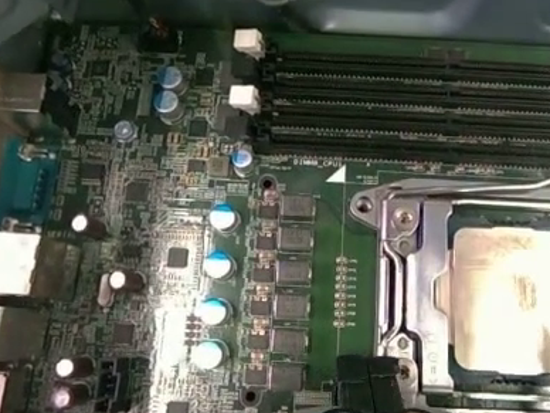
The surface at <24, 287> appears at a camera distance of 16cm.
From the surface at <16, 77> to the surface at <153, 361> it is 9cm.
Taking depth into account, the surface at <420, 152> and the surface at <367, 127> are 2cm apart.
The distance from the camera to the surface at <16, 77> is 17cm.
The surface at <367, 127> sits 19cm from the camera.
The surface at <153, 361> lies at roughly 18cm from the camera.
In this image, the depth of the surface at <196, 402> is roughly 18cm.
